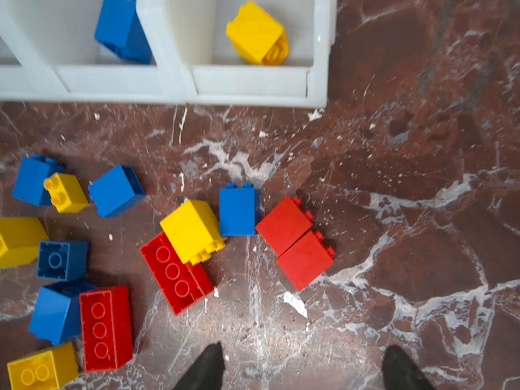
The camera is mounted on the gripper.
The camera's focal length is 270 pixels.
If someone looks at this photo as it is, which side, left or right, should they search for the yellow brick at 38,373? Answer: Left
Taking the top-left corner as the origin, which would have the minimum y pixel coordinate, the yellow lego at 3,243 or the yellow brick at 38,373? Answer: The yellow lego
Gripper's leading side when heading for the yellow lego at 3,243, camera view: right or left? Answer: Left
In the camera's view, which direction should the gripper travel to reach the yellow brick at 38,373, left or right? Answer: Left
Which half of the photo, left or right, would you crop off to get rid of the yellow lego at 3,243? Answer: Left
